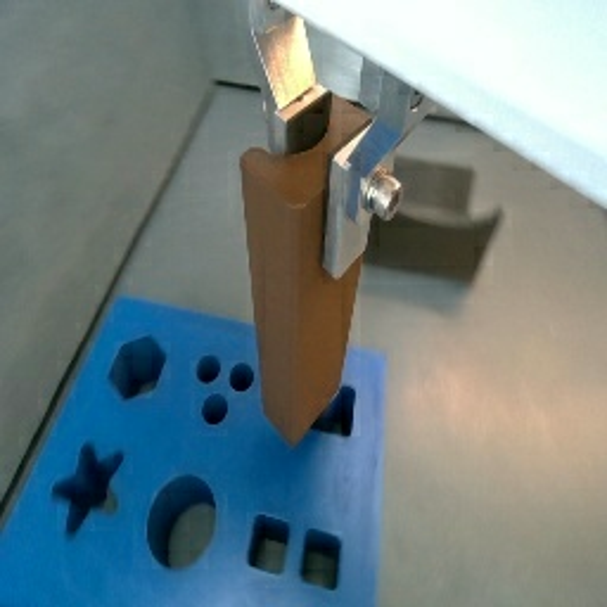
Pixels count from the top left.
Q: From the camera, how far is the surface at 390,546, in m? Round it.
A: 0.27 meters
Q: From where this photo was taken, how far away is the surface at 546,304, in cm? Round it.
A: 38 centimeters
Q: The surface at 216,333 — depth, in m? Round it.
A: 0.30 meters
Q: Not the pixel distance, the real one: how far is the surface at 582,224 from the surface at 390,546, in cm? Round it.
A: 38 centimeters
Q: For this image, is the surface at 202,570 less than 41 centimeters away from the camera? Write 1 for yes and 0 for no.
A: 1
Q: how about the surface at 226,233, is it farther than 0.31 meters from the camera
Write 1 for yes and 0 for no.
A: 1
